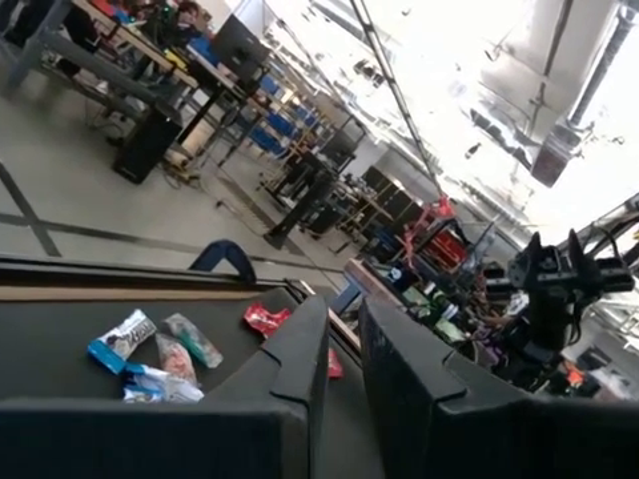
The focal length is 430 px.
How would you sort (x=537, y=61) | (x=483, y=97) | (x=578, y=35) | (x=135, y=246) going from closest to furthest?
(x=135, y=246) < (x=578, y=35) < (x=537, y=61) < (x=483, y=97)

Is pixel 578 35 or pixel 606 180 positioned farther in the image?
pixel 606 180

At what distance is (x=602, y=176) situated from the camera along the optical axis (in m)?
4.062

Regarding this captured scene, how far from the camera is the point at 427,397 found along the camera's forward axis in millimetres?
65

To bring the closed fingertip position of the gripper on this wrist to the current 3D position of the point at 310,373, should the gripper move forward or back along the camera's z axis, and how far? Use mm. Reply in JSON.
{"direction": "back", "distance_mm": 44}

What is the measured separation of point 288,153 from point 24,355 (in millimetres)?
4886

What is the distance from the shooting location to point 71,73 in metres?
3.237

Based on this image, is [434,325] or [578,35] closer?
[434,325]

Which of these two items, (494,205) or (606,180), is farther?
(494,205)

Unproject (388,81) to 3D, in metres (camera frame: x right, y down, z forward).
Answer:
(0.759, -1.758, 4.835)

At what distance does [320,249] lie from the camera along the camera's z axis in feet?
16.719

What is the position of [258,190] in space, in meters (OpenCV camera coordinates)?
(-0.729, -0.580, 5.154)

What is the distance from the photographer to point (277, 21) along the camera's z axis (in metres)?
4.799

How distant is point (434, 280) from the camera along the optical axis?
7.493 feet

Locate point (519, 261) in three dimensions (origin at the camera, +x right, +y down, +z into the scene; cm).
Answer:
(28.7, 3.2, 62.5)

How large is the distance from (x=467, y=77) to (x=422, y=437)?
5157 mm

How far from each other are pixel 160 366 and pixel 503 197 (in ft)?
16.044

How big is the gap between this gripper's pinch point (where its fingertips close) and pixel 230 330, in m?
0.481

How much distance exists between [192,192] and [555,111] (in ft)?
11.592

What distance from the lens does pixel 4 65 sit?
3221 mm

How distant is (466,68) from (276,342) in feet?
16.800

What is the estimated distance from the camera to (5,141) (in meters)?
2.389

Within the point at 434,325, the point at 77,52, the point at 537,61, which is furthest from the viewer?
the point at 537,61

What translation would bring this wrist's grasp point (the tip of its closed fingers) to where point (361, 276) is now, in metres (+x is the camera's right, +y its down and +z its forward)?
(0.177, 0.143, 1.812)

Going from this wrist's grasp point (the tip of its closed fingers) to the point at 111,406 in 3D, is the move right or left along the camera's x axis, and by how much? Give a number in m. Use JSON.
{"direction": "left", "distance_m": 0.024}

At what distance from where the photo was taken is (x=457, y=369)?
0.069 metres

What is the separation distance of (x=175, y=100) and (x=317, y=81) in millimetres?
1881
